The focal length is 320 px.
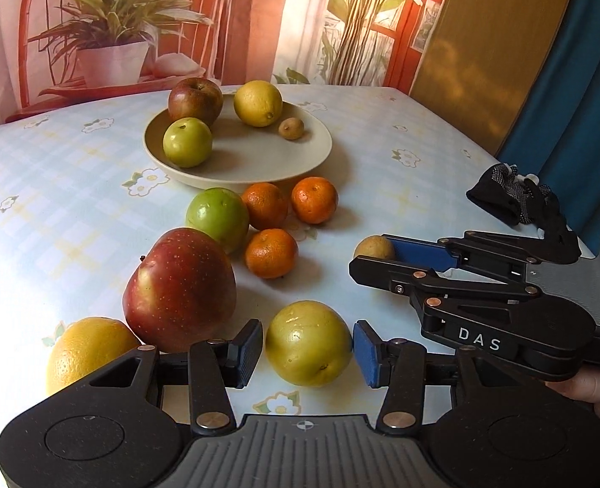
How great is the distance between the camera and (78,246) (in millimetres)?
203

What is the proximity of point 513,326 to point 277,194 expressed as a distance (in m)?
0.180

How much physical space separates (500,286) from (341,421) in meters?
0.120

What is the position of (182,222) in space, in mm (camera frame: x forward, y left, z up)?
(240, 93, 17)

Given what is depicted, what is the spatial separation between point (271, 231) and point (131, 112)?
0.305 m

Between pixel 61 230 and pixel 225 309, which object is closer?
pixel 225 309

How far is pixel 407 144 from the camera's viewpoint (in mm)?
413

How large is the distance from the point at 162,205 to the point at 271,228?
105mm

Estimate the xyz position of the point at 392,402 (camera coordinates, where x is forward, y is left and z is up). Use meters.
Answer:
(0.066, -0.022, -0.037)

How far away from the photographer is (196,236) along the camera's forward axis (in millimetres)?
162

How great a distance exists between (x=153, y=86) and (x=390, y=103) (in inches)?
17.49

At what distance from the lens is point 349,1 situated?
1.685 ft

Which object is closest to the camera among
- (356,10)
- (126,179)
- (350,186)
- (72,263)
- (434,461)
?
(434,461)

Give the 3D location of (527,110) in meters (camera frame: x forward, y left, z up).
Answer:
(0.628, -0.601, 0.360)

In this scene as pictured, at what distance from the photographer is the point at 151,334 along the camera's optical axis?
14.0 cm

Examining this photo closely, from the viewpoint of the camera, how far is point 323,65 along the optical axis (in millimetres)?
624

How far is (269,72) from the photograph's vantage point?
0.597 meters

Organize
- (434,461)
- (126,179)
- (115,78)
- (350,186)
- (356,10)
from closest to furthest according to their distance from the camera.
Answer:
(434,461) → (126,179) → (350,186) → (115,78) → (356,10)

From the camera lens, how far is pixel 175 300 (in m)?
0.139

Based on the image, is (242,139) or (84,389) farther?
(242,139)

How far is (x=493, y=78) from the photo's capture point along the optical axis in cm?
63.1

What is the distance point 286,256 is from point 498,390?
15.5cm
